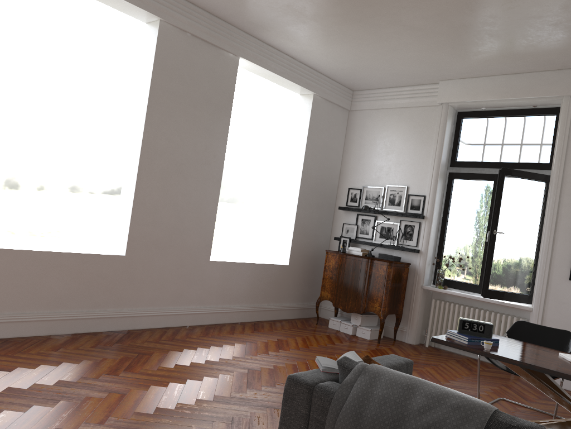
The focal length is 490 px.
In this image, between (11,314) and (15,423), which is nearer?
(15,423)

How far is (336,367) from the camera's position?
3032mm

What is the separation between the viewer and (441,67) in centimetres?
690

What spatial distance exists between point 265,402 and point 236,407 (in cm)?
30

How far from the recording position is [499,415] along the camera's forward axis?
2.29 m

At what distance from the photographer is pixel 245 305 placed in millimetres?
7294

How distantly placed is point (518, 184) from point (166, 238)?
4677mm

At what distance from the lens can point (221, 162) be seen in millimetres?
6664

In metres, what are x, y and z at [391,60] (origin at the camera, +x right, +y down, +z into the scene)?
(1.48, -2.31, 6.91)

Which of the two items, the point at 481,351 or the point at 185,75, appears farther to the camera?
the point at 185,75

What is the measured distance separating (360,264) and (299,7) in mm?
3666

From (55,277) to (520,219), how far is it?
19.0 ft

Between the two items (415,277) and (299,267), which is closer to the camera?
(415,277)

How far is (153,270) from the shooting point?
6.06m

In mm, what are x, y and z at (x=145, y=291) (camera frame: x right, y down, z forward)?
(-1697, 800, 6007)

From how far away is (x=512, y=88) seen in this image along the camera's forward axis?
6740 mm

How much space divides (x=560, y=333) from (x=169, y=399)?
12.5 feet

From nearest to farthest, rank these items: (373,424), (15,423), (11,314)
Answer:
(373,424) → (15,423) → (11,314)

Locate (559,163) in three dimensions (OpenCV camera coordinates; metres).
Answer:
(3.53, -0.80, 6.37)

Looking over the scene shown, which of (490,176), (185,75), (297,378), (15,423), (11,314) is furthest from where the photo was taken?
(490,176)

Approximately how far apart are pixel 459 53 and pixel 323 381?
5082 mm

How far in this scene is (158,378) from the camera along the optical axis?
172 inches

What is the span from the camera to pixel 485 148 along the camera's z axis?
24.1 feet
